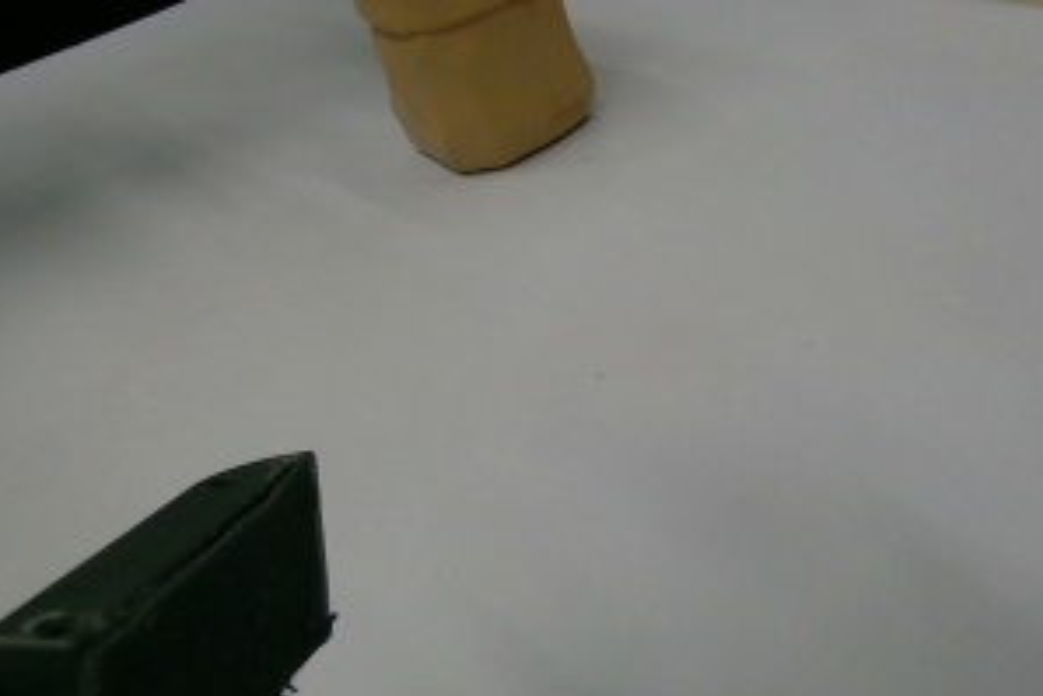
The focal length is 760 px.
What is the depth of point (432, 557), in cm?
18.9
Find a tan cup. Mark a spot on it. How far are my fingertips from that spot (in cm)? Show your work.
Where the fingertips would meet: pixel (678, 463), depth ≈ 11.2 cm
Tan cup: pixel (481, 61), depth ≈ 28.3 cm
Forward = object depth − fingertip depth = 28.3 − 11.2 = 17.1 cm
Right of the fingertips ≈ -6.0 cm
Down from the fingertips ≈ -14.0 cm
Total distance = √(forward² + right² + down²) = √(17.1² + (-6.0)² + (-14.0)²) = 22.9 cm
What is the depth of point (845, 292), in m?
0.225
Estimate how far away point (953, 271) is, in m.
0.222
